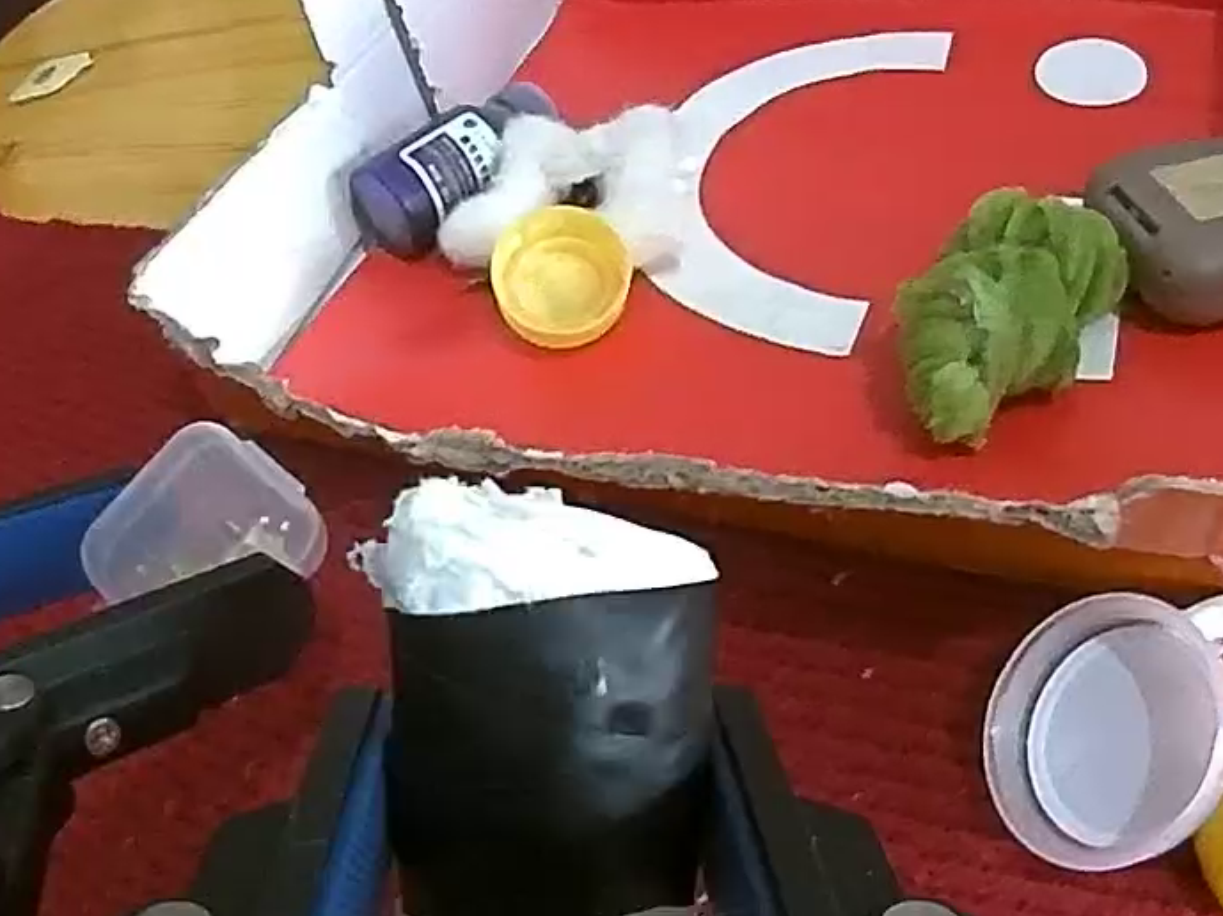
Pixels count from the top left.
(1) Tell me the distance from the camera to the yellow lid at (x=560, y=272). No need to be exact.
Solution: That's 24 centimetres.
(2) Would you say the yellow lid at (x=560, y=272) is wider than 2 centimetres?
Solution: yes
